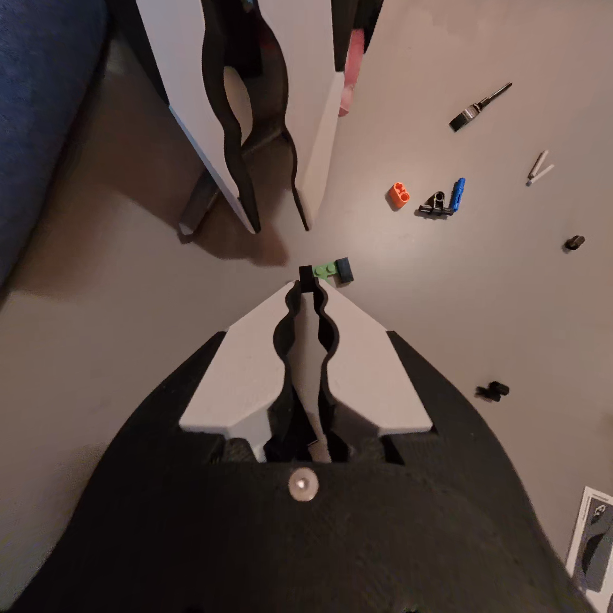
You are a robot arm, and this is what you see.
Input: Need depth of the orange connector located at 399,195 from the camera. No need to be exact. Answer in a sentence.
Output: The scene depth at the orange connector located at 399,195 is 17 cm.
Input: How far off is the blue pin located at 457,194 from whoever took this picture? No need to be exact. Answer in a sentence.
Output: The image puts the blue pin located at 457,194 at a depth of 18 cm.
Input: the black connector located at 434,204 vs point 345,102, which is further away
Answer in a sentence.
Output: Comparing how far the black connector located at 434,204 and point 345,102 are from the camera, the farther is the black connector located at 434,204.
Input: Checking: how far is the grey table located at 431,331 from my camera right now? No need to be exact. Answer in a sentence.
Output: In camera coordinates, the grey table located at 431,331 has a depth of 18 cm.
